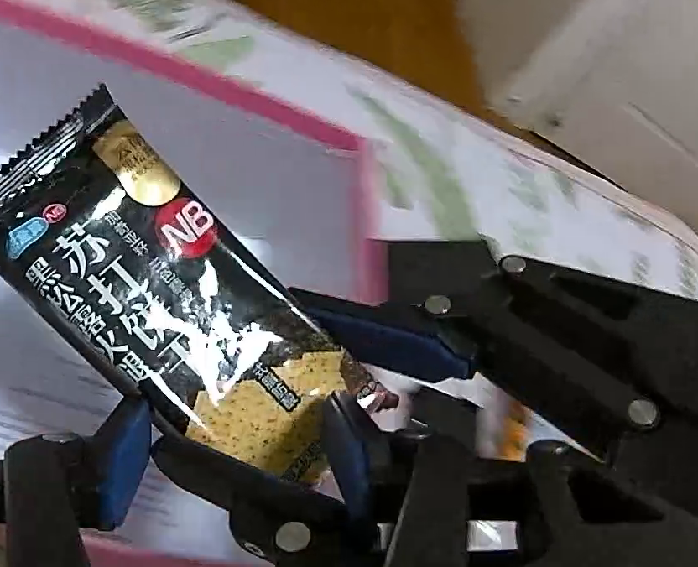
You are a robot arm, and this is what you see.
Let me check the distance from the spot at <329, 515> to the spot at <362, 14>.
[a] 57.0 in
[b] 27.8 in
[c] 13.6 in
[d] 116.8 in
a

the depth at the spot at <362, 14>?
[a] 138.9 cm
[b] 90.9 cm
a

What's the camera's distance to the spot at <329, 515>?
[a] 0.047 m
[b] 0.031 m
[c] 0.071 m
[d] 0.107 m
d

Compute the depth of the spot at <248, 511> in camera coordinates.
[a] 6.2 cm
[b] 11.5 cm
b

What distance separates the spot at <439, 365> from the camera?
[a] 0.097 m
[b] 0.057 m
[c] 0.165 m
c

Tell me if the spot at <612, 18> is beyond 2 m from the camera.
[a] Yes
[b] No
b

